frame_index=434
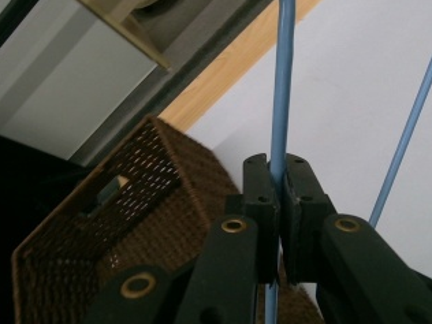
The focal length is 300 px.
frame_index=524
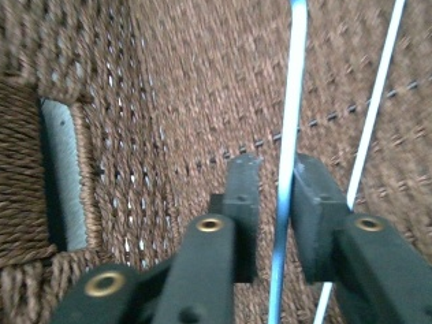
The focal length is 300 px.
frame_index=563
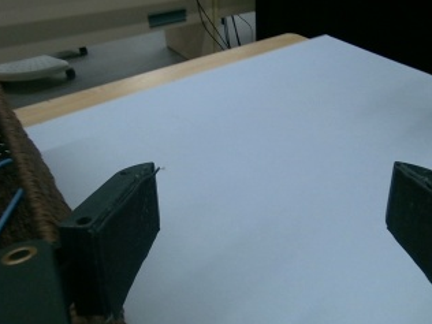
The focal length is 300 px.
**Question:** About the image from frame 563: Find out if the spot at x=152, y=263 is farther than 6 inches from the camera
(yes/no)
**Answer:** Yes

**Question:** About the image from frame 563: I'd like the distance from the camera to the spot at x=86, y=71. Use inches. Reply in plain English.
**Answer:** The spot at x=86, y=71 sits about 71.0 inches away.

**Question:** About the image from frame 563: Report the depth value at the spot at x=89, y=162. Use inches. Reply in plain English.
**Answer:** About 13.8 inches from the camera.

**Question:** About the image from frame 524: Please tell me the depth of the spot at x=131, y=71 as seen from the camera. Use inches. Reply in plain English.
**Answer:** That's 9.2 inches.

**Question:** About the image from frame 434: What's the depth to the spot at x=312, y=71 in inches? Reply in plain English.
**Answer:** Depth: 14.7 inches.

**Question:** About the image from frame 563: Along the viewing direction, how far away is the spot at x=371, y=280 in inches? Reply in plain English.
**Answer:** 9.2 inches.

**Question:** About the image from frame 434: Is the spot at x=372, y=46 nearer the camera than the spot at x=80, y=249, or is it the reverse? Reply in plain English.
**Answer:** It's the spot at x=372, y=46.

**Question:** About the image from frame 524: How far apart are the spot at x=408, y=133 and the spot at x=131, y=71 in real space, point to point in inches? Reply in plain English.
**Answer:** It comes to 7.7 inches.

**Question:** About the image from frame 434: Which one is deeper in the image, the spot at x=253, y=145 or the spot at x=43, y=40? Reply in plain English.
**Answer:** the spot at x=43, y=40

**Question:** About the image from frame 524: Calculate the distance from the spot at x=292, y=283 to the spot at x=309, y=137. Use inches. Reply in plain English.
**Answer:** About 3.6 inches.

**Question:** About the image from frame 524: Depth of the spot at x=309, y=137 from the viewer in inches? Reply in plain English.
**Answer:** 7.1 inches, roughly.

